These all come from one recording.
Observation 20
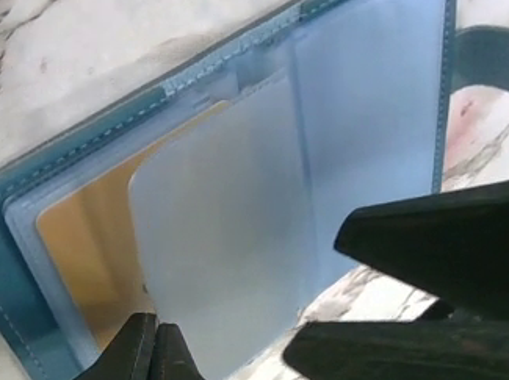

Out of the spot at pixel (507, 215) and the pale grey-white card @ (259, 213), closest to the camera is the spot at pixel (507, 215).
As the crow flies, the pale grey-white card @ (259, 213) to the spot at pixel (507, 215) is 0.064 m.
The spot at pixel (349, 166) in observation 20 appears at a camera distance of 0.199 m.
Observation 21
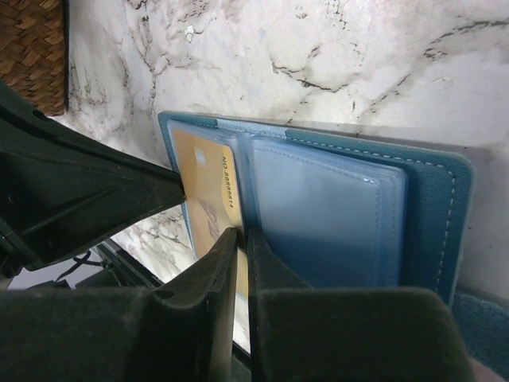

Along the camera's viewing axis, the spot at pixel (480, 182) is 0.075 m out.
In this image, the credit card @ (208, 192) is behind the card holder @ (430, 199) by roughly 0.079 m.
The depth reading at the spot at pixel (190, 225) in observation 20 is 0.161 m.
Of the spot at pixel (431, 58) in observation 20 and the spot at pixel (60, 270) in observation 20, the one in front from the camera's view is the spot at pixel (60, 270) in observation 20.
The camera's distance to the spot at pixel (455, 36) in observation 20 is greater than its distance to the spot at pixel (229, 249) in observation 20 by 0.039 m.
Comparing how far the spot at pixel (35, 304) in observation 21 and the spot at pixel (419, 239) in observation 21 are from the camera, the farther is the spot at pixel (419, 239) in observation 21.
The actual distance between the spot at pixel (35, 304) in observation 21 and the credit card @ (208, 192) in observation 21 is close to 0.127 m.
